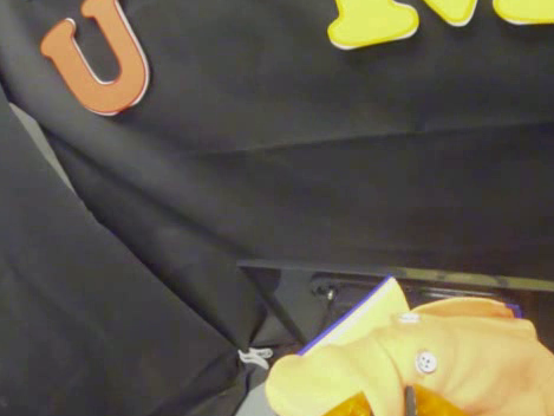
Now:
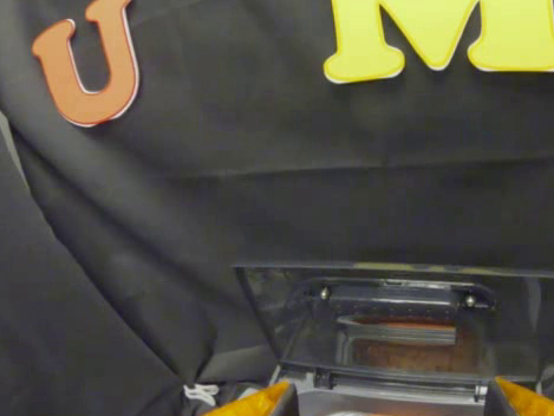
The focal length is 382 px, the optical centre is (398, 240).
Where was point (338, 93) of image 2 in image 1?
[351, 60]
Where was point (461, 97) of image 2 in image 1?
[493, 57]
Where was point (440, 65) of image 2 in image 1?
[461, 20]
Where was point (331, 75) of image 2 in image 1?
[337, 40]
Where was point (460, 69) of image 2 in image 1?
[487, 24]
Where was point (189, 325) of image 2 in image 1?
[240, 292]
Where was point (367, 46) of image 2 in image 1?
[373, 6]
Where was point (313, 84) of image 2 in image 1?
[324, 52]
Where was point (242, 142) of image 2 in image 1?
[263, 116]
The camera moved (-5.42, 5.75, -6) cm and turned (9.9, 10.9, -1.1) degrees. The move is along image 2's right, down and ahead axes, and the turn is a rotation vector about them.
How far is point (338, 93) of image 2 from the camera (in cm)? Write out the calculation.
Match in image 1: (351, 60)
Lens distortion: too large to triangulate
Estimated depth ≈ 55.0 cm
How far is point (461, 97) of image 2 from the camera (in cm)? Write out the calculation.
Match in image 1: (493, 57)
Lens distortion: too large to triangulate
Estimated depth ≈ 54.2 cm
